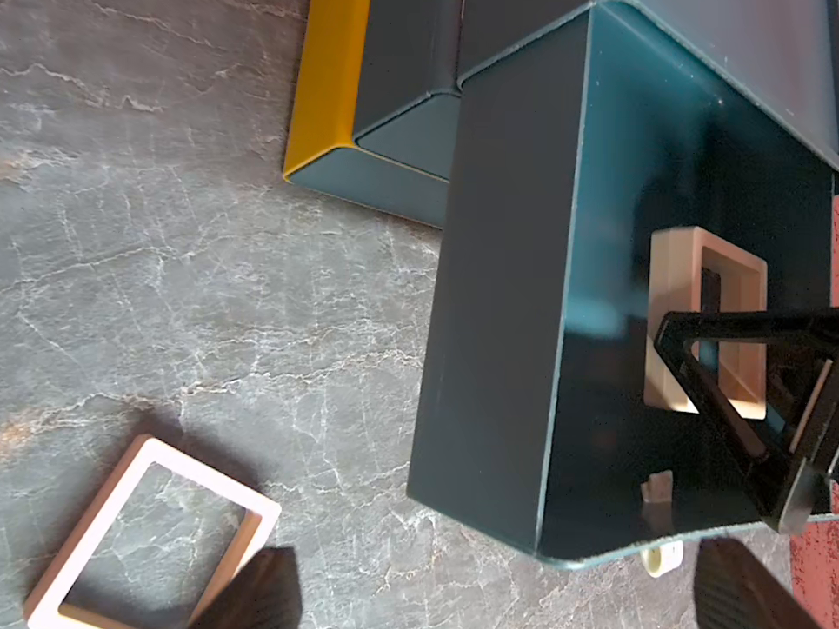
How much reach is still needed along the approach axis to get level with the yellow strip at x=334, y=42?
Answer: 0.238 m
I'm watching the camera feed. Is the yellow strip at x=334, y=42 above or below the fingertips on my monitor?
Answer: above
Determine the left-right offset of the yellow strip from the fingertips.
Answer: 0.081 m left
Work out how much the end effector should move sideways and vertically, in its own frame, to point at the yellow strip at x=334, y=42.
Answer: 0.081 m left, 0.039 m up
